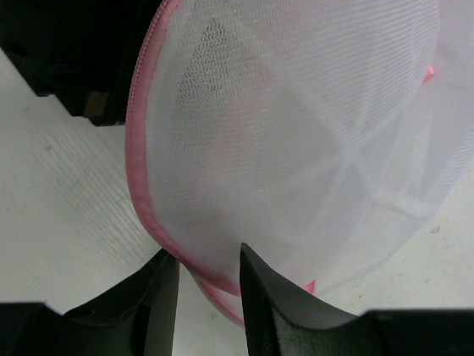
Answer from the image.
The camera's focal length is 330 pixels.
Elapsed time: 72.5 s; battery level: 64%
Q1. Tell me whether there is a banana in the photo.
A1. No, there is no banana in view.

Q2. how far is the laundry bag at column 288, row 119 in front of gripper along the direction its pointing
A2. 4.8 cm

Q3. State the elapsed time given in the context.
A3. 72.5 s

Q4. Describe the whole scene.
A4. A sheer whitish mesh item with pink edging fills much of the view, lying over a pale surface. Two dark gripper fingers reach in from the bottom, close to the pink edge. A black object sits in the upper left.

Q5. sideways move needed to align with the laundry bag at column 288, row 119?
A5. right by 3.8 cm

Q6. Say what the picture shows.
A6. It shows a gripper's dark fingers at the pink-trimmed edge of a sheer white mesh item on a pale surface.

